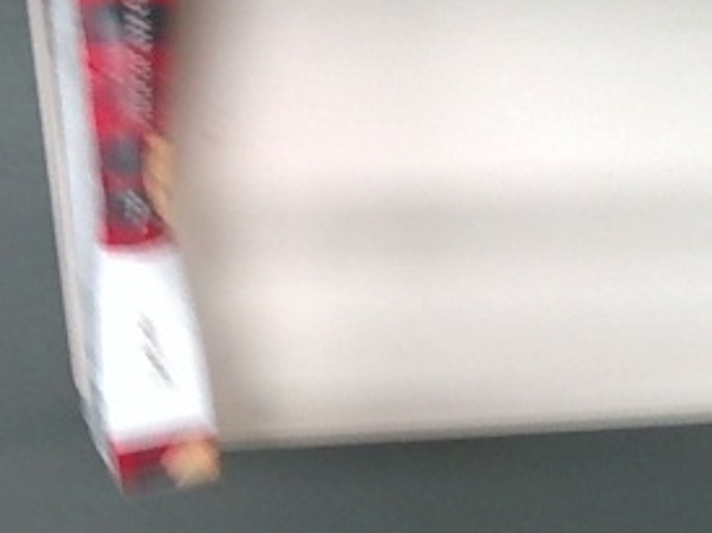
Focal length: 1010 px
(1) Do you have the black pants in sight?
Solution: No.
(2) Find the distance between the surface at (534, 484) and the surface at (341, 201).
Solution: 0.159 m.
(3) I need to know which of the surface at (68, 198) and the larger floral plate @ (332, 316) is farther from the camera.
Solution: Larger floral plate not found.
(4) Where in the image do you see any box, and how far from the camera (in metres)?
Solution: (133, 144), 0.361 m
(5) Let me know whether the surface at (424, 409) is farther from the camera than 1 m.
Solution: No.
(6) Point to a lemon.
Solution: Not in frame.
